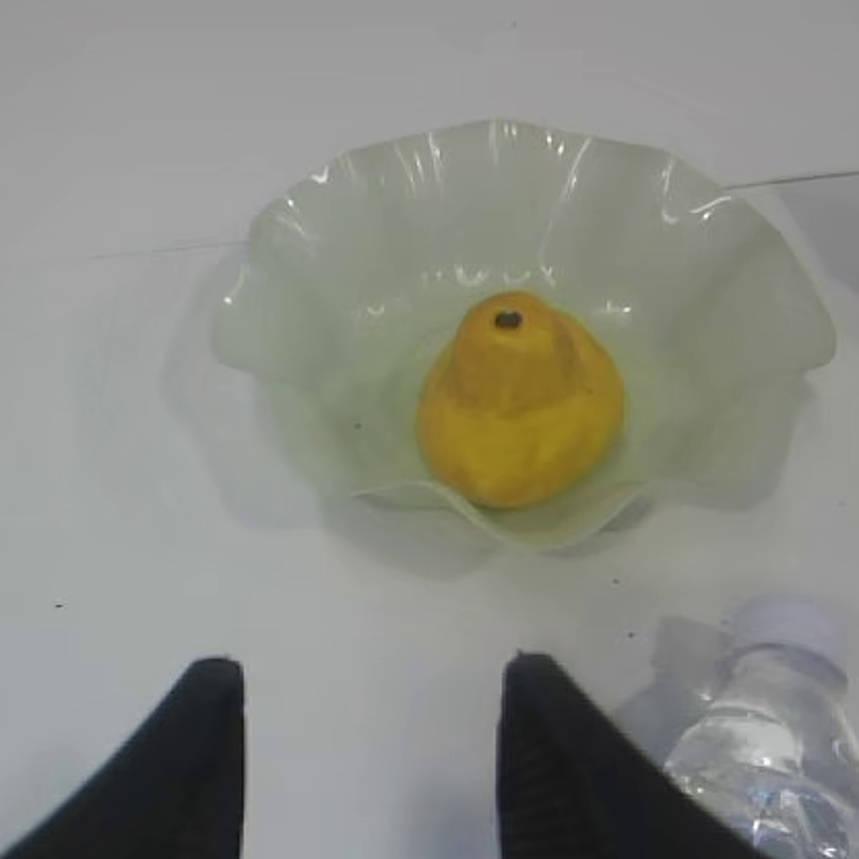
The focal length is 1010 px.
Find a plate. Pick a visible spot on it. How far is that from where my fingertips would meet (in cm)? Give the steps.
Where the fingertips would meet: pixel (371, 728), depth ≈ 12.0 cm
Plate: pixel (312, 248), depth ≈ 41.4 cm
Ahead = object depth - fingertip depth = 41.4 - 12.0 = 29.4 cm
Right of the fingertips ≈ -1.8 cm
Down from the fingertips ≈ -11.9 cm
Total distance = √(ahead² + right² + down²) = √(29.4² + (-1.8)² + (-11.9)²) = 31.8 cm
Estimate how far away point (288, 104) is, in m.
0.557
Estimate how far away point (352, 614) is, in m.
0.353
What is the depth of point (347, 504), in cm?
38.4
